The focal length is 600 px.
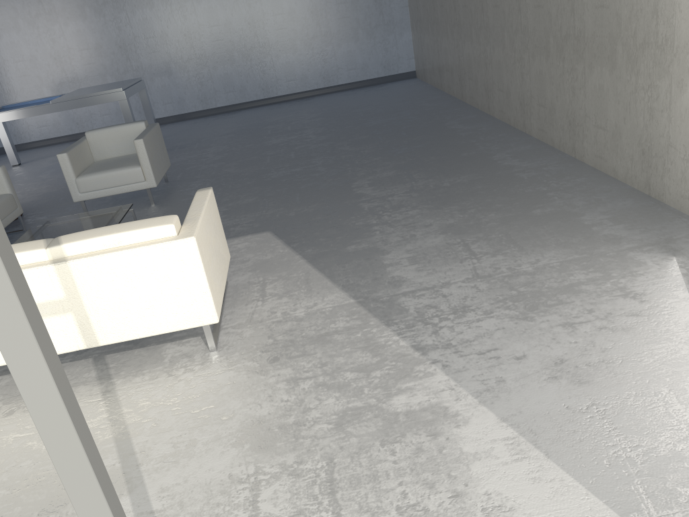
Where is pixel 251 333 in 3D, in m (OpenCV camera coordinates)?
(-0.46, 0.37, 2.95)

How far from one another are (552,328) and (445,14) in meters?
5.88

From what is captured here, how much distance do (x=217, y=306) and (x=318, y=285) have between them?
690mm

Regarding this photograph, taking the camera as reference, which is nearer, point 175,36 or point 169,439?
point 169,439

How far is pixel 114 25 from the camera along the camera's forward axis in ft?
29.6

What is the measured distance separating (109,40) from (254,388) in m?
8.27

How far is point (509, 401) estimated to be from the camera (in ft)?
7.15

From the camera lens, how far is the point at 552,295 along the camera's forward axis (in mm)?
2809

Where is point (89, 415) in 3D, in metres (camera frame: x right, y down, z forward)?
(-1.08, 0.67, 2.54)

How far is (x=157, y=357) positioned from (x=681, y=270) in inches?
100.0

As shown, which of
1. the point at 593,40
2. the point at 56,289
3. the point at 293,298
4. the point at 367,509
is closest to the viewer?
the point at 367,509

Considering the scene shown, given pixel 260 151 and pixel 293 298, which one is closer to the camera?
pixel 293 298

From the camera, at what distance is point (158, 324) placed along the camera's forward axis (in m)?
2.74

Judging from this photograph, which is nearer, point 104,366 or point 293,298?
point 104,366

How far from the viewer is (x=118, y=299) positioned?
2.68m

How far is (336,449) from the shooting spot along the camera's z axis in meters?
2.10

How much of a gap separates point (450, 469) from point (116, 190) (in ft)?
14.1

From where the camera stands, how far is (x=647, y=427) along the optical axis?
1952 millimetres

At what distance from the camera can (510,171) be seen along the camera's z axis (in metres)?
4.57

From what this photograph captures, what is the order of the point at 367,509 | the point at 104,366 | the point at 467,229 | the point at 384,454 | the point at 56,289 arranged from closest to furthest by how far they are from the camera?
the point at 367,509 < the point at 384,454 < the point at 56,289 < the point at 104,366 < the point at 467,229

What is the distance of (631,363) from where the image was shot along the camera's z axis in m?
2.26

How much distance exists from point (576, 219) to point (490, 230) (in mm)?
512

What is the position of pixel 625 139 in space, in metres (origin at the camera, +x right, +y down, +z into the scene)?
(1.82, -0.77, 3.86)
